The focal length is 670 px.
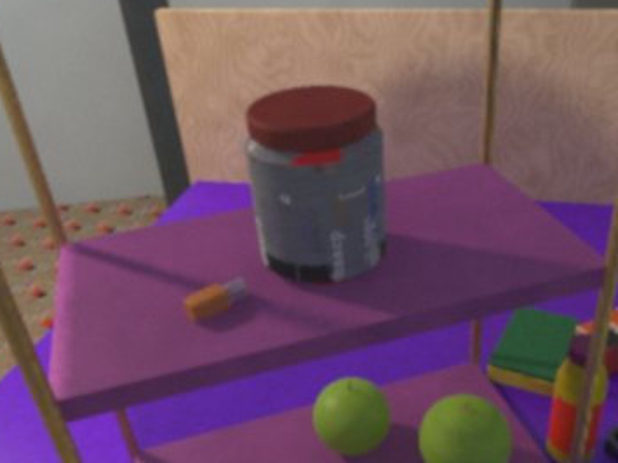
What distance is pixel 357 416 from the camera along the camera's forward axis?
0.557m

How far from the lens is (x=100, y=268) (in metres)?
0.475

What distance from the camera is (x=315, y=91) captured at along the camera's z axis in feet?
1.422

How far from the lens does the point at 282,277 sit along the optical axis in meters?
0.444

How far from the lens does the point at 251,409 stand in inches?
26.72

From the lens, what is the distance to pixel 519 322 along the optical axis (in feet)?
2.350

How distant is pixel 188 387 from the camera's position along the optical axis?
379 mm

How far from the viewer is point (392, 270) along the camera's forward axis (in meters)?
0.439
